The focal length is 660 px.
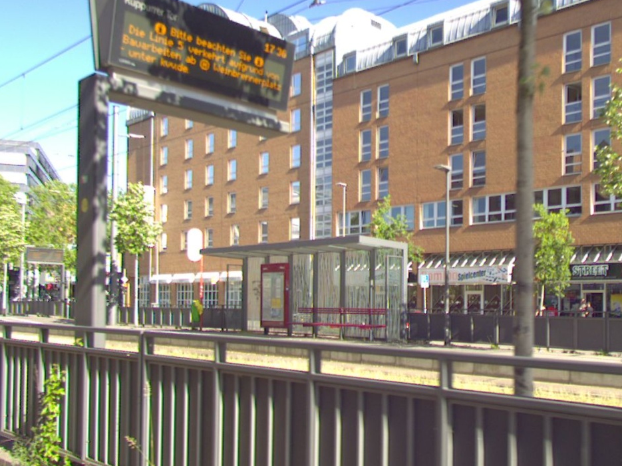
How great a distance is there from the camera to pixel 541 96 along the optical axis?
9.80ft

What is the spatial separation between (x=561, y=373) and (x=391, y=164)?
34510 millimetres

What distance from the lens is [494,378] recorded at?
11.9 metres

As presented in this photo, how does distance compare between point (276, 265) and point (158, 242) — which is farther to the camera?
point (158, 242)

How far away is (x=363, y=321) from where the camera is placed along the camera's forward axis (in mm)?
19144

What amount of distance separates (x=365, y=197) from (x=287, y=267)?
27538mm

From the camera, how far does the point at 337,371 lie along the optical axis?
13.5 metres

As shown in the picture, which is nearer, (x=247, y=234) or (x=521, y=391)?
(x=521, y=391)

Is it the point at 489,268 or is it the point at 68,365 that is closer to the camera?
the point at 68,365

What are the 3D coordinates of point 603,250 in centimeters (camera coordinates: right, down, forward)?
(1555, 85, 3394)

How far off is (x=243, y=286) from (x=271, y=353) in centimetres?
3935

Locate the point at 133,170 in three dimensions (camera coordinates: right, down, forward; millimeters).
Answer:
(-18062, -6119, 71299)

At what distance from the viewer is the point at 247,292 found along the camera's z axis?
5572 centimetres

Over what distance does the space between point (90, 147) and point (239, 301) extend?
5261cm

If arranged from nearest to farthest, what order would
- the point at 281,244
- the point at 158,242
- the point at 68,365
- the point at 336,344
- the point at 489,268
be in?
the point at 68,365, the point at 336,344, the point at 281,244, the point at 158,242, the point at 489,268

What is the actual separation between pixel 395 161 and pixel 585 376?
34613 mm

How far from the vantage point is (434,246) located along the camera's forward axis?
41663mm

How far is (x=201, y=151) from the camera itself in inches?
2446

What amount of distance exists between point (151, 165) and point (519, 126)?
67.8m

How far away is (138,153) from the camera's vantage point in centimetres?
7109

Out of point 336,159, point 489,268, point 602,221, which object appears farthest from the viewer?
point 336,159

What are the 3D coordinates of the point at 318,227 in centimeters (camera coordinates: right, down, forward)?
(62, -40, 5075)

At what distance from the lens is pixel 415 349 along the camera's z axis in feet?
49.4
